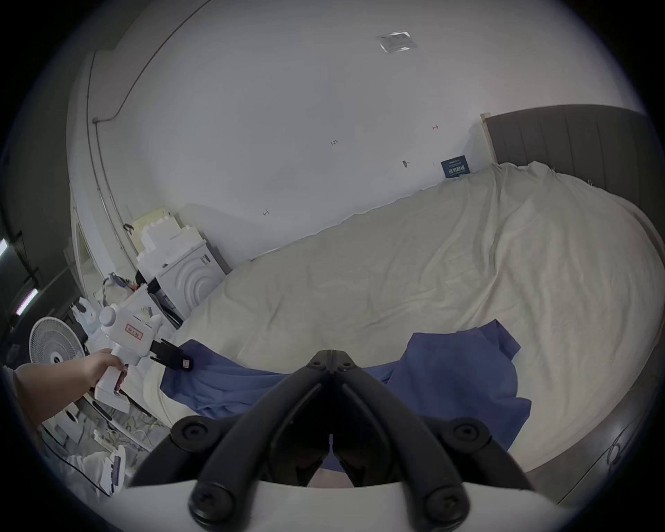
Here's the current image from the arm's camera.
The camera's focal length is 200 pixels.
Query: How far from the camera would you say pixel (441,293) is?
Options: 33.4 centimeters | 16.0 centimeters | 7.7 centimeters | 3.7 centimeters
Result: 33.4 centimeters
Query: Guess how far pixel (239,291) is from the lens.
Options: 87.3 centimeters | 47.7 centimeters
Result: 87.3 centimeters
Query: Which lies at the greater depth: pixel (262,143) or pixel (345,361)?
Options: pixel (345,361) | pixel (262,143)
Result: pixel (262,143)
